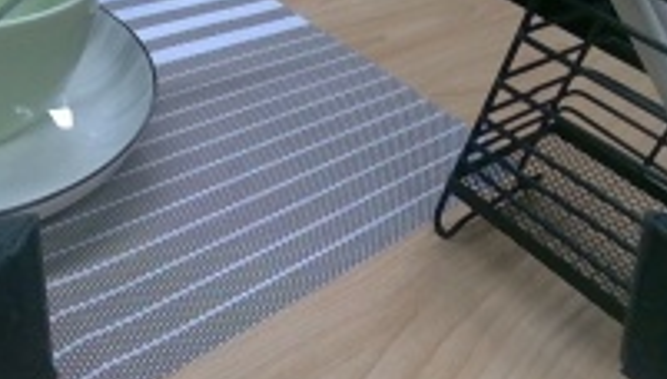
the surface at <127, 11> camera distance (mm): 388
camera-to-surface at <439, 300> distance (mm): 274
distance from camera to the surface at <379, 330> (mm): 256
the surface at <373, 1> depth beyond the surface at <247, 214> (mm): 185
the surface at <598, 364> depth value (mm): 270
the surface at <665, 1> distance to camera (mm): 216
